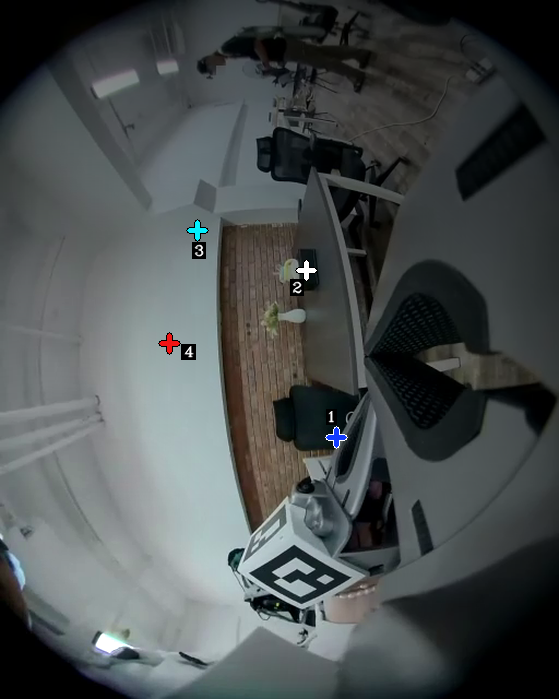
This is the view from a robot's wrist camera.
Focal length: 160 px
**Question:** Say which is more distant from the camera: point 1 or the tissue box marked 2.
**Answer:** point 1

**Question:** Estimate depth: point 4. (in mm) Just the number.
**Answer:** 1160

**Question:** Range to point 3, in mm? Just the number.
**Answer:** 1220

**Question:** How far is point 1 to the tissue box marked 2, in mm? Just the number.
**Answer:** 1094

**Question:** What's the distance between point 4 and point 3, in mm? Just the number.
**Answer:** 1062

